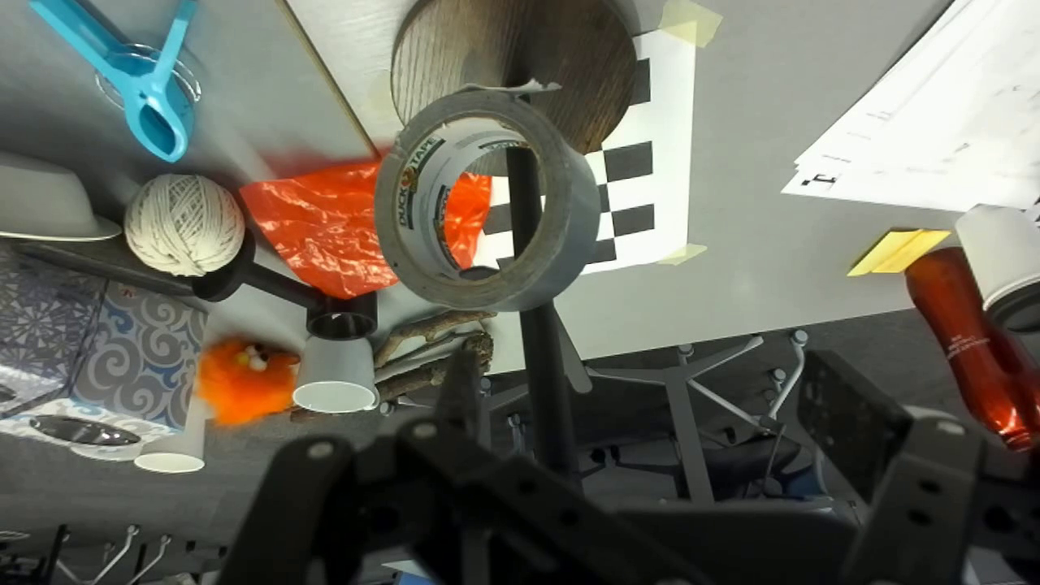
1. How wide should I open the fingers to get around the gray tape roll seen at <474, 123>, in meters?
0.108 m or so.
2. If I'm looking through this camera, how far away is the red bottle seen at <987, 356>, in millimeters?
I'd say 589 mm.
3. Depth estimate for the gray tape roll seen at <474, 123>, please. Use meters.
Around 0.284 m.
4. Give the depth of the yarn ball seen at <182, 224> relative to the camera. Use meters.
Maybe 0.431 m.
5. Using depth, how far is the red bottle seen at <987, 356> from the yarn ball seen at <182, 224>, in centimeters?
73.1 cm or so.
